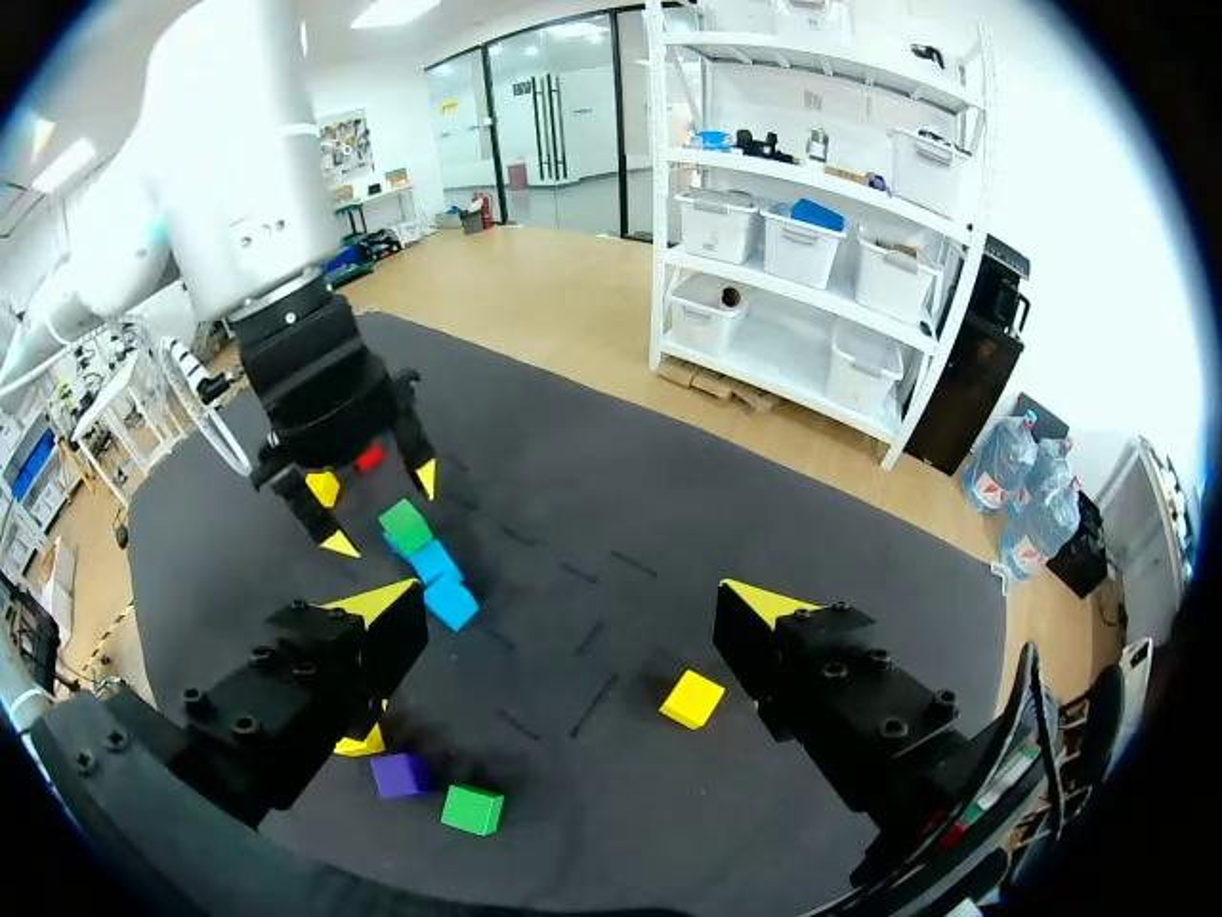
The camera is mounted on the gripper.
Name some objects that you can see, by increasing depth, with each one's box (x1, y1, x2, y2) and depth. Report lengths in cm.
- yellow cube: [661, 671, 726, 730], 21.5 cm
- blue cube: [424, 577, 477, 632], 27.9 cm
- green cube: [378, 499, 433, 554], 29.2 cm
- blue cube: [407, 541, 462, 586], 30.2 cm
- yellow cube: [306, 472, 340, 508], 36.8 cm
- white plastic bin: [855, 225, 941, 323], 88.8 cm
- white plastic bin: [762, 204, 846, 288], 103.1 cm
- white plastic bin: [827, 319, 903, 415], 108.2 cm
- white plastic bin: [676, 189, 760, 264], 115.6 cm
- white plastic bin: [670, 275, 754, 355], 144.4 cm

